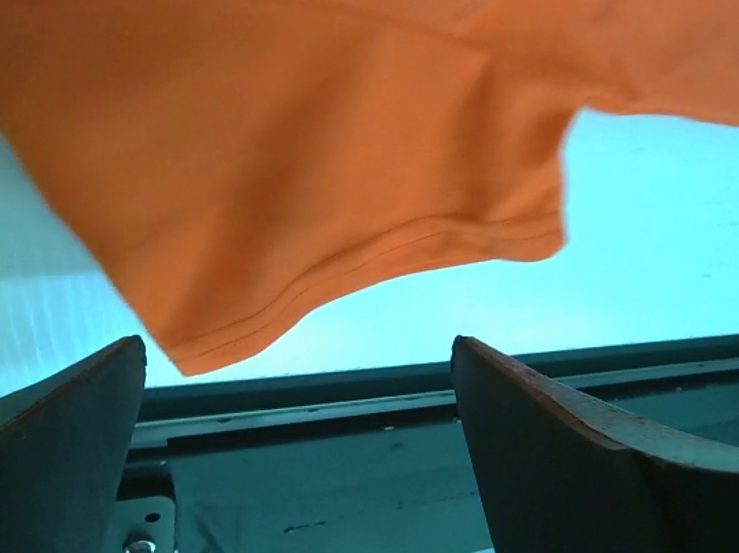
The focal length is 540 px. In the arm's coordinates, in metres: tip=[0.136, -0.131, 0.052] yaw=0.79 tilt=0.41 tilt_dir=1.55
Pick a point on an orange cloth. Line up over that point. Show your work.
Orange cloth: pixel (274, 131)
Where the gripper would land: (254, 269)
Error right in the picture ≈ 0.008 m
Error up in the picture ≈ 0.046 m
Picture right, in the arm's axes = (cos(yaw), sin(yaw)) = (cos(0.79), sin(0.79)) = (0.704, 0.710)
Picture up, in the arm's axes = (-sin(yaw), cos(yaw)) = (-0.710, 0.704)
Move = error right × picture right + error up × picture up = 0.008 × (0.704, 0.710) + 0.046 × (-0.710, 0.704) = (-0.027, 0.038) m
New position = tip + move = (0.136, -0.131) + (-0.027, 0.038) = (0.109, -0.093) m
Distance to move = √((-0.027)² + 0.038²) = 0.047 m
Lined up already (within 0.02 m)? 0.047 ≥ 0.02, so no
